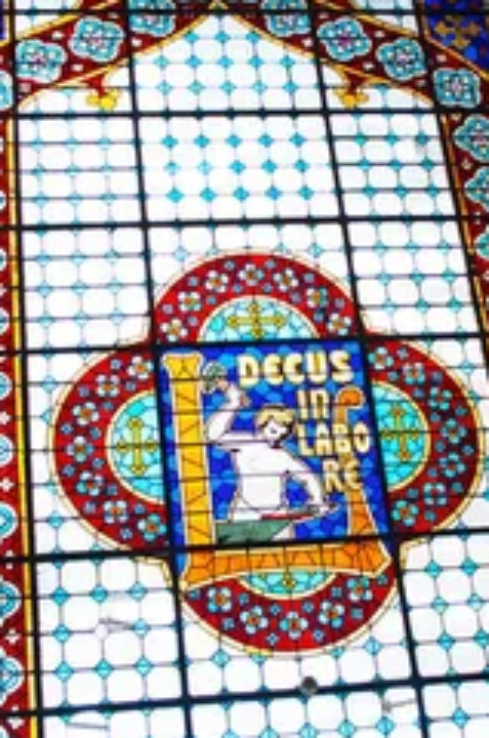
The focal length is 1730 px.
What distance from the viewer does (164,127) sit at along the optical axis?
10544 mm

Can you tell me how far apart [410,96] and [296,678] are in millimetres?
3994

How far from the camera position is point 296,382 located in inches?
382

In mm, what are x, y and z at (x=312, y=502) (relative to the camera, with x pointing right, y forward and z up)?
(366, 9305, -722)

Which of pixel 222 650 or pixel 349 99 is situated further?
pixel 349 99

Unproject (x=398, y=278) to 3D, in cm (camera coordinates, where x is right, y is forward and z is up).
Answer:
(91, 1019, 54)

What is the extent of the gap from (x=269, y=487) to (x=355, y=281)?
1.48 metres

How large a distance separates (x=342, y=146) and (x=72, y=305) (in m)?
2.05

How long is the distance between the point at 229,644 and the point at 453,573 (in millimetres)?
1300

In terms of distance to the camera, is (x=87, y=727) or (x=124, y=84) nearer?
(x=87, y=727)

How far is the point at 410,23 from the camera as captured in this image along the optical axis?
11221 millimetres

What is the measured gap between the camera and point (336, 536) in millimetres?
9215

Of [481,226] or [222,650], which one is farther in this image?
[481,226]

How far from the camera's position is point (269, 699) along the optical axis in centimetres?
872

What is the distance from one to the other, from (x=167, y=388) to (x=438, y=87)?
2859 mm

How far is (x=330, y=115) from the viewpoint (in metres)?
10.7

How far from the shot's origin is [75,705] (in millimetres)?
8610

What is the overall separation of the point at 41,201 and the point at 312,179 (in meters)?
1.64

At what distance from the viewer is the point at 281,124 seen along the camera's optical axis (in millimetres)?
10672

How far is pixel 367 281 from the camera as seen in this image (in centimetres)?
1013

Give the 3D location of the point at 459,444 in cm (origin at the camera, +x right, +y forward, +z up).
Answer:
(120, 963, -42)
